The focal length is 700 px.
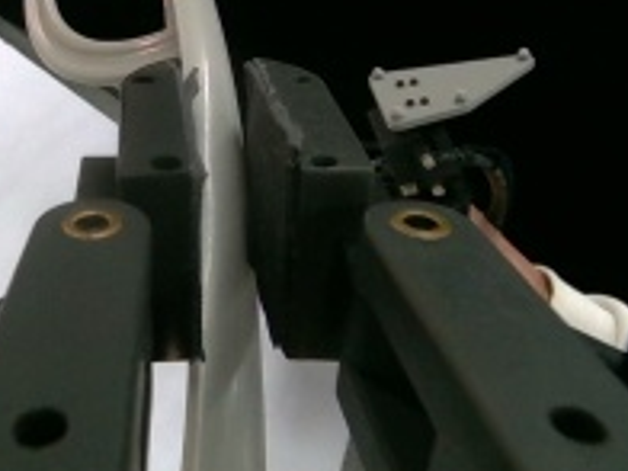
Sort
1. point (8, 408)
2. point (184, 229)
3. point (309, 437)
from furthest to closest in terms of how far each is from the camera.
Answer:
1. point (309, 437)
2. point (184, 229)
3. point (8, 408)

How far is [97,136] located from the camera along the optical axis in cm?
52.4

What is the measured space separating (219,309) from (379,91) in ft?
0.990

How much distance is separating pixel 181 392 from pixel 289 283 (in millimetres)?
342

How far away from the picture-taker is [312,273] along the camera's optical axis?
9.1 cm

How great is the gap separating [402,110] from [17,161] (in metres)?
0.263

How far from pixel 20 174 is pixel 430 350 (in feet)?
1.441

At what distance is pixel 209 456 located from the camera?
91 millimetres

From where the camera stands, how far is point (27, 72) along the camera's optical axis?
52.6 centimetres

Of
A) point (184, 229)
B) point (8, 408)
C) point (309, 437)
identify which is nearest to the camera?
point (8, 408)

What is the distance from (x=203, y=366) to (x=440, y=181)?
0.300 metres

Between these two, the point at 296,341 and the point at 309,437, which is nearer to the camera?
the point at 296,341

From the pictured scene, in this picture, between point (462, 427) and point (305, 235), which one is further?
point (305, 235)

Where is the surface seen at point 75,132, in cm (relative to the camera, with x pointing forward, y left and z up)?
(51.1, 18.3, 7.9)

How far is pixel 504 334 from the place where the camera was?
6.8cm

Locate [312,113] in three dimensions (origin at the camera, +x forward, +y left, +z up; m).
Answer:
(0.098, 0.000, 0.017)

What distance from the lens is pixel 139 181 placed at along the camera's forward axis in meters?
0.083

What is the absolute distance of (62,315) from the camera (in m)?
0.063

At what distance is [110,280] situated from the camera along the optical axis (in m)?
0.068

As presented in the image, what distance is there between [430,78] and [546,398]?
34.1 cm

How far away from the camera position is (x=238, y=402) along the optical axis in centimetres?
9.4

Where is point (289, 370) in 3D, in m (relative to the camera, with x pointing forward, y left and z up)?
(0.480, 0.018, -0.090)
